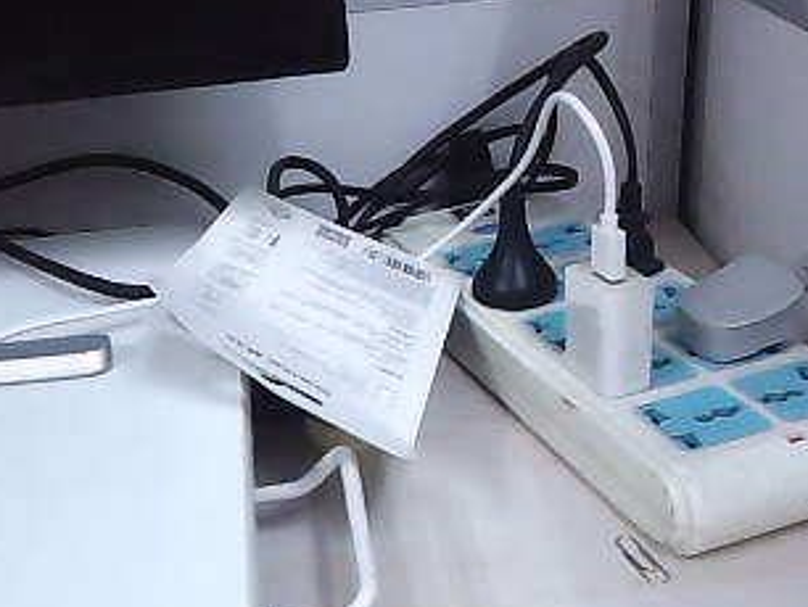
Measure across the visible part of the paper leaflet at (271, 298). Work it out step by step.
Real span: about 10.5 cm
Opposite edges: (177, 258), (434, 369)
Apparent span = sqrt((434 - 177)^2 + (369 - 258)^2) = 280 px
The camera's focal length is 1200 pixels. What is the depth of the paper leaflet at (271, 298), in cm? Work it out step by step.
Distance = focal length * real span / apparent span = 1200 * 10.5 / 280 = 45.0 cm
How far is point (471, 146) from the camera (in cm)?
63.0
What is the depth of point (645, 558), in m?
0.41
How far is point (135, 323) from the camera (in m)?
0.47
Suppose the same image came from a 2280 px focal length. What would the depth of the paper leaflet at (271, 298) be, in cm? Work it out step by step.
Distance = focal length * real span / apparent span = 2280 * 10.5 / 280 = 85.5 cm
